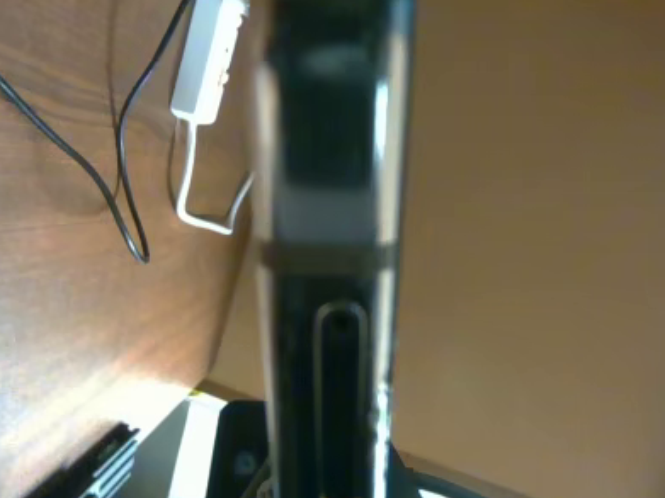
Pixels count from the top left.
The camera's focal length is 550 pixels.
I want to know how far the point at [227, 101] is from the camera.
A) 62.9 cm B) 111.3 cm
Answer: A) 62.9 cm
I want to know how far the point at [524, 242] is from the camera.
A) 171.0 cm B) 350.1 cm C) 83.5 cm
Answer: C) 83.5 cm
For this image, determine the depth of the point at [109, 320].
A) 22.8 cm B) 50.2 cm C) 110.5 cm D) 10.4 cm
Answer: B) 50.2 cm
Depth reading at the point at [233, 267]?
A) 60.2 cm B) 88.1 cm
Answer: B) 88.1 cm
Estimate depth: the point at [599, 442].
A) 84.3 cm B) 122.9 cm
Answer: A) 84.3 cm
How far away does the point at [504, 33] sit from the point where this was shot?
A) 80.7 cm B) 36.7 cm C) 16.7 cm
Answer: A) 80.7 cm
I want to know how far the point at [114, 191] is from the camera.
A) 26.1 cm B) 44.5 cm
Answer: B) 44.5 cm
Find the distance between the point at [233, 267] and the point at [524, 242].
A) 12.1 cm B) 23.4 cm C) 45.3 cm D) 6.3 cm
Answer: C) 45.3 cm
